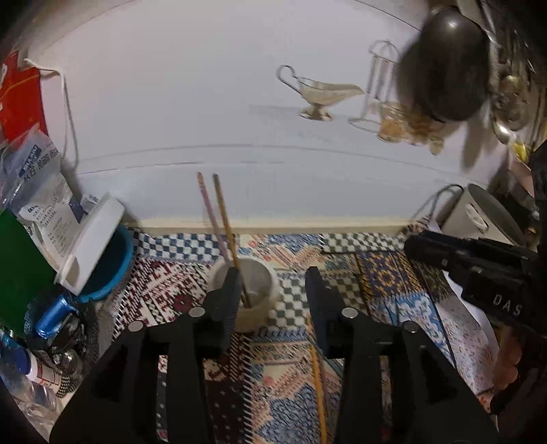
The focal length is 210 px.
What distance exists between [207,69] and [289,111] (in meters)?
0.136

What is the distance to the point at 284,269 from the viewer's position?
1.269 ft

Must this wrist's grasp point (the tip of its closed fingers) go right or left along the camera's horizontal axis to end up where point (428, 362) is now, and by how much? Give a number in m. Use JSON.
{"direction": "right", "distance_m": 0.059}

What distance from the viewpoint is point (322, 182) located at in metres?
0.372

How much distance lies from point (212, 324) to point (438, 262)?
143mm

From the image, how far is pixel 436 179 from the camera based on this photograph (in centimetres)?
38.9

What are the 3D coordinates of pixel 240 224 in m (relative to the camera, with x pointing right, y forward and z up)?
(-0.067, 0.410, -0.009)

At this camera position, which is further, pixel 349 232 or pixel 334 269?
pixel 349 232

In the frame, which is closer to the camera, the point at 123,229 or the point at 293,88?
the point at 293,88

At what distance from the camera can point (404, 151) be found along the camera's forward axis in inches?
13.24

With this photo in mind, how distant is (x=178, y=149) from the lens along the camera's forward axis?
298 millimetres

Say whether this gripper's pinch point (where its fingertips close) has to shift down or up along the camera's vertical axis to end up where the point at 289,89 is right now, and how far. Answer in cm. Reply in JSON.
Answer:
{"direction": "up", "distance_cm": 22.0}

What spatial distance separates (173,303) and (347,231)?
0.379 m

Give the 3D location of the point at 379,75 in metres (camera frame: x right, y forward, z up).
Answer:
(0.164, 0.239, 0.225)

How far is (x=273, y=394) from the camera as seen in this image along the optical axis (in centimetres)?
22.0

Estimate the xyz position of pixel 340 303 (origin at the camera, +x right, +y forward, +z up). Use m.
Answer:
(0.032, 0.093, -0.041)

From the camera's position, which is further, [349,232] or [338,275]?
[349,232]

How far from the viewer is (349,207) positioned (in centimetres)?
42.1

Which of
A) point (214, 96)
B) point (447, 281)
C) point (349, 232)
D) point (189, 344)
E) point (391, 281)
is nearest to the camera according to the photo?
point (189, 344)

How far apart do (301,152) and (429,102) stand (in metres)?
0.243

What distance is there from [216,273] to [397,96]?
396 millimetres

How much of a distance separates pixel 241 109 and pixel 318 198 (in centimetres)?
21.7

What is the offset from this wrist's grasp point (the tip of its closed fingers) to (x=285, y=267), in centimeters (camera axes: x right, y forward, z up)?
(2.2, 26.2, -5.5)

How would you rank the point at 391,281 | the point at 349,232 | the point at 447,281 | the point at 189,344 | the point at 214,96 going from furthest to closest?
the point at 349,232 > the point at 391,281 > the point at 447,281 > the point at 214,96 > the point at 189,344

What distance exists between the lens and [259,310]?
0.237 metres

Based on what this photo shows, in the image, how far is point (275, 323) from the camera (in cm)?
30.8

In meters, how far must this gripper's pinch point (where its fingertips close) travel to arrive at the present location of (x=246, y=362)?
0.217
